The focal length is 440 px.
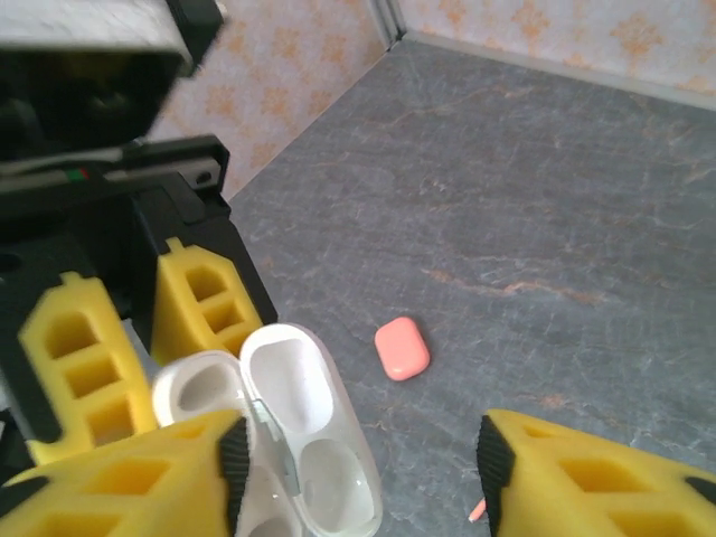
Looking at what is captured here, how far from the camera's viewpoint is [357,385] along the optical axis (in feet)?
1.433

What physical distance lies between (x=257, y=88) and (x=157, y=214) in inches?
25.87

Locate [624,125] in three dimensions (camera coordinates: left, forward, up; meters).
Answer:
(-0.288, 0.475, 0.152)

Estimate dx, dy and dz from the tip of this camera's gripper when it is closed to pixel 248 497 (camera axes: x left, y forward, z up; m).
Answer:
(0.028, 0.011, -0.021)

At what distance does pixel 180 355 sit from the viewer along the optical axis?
13.1 centimetres

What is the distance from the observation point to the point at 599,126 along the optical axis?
19.21 inches

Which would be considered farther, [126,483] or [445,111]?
[445,111]

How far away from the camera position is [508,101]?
566mm

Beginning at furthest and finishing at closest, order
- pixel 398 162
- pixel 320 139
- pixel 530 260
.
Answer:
pixel 320 139 → pixel 398 162 → pixel 530 260

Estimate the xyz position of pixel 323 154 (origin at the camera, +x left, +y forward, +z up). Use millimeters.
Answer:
(58, 662, 166)

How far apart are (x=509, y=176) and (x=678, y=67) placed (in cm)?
21.4

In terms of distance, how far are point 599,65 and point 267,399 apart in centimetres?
61.4

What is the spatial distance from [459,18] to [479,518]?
672 millimetres

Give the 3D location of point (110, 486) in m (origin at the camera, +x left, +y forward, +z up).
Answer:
(0.041, 0.070, -0.036)

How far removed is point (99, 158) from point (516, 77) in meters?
0.581

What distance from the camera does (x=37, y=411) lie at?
95 millimetres

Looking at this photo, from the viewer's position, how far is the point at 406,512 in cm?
35.8

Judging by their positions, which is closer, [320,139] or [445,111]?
[445,111]

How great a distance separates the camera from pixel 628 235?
40.8 cm

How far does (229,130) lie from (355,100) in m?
0.213

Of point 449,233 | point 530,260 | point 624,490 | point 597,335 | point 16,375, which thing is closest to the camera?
point 624,490

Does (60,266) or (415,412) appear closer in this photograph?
(60,266)

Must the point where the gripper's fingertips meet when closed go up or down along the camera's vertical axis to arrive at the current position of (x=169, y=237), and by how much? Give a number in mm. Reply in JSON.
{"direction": "up", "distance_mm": 43}

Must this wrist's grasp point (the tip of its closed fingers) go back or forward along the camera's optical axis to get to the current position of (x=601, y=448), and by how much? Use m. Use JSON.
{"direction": "back", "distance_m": 0.022}

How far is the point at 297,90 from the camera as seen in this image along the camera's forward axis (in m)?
0.760

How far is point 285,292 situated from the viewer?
0.542 meters

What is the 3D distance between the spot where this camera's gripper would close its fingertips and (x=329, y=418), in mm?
19
